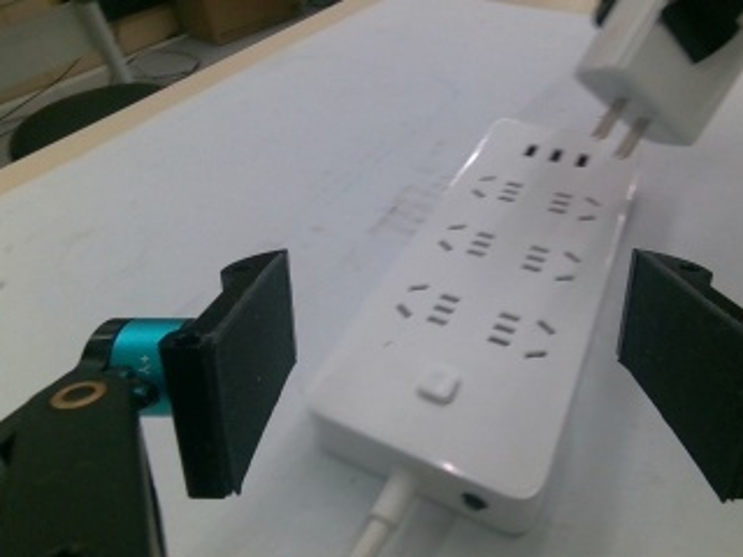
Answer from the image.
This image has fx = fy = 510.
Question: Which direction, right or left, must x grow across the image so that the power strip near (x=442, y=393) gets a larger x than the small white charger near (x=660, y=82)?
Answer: left

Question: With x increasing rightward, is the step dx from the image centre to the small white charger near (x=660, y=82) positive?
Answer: yes

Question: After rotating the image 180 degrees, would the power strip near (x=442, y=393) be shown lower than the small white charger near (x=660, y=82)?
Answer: no

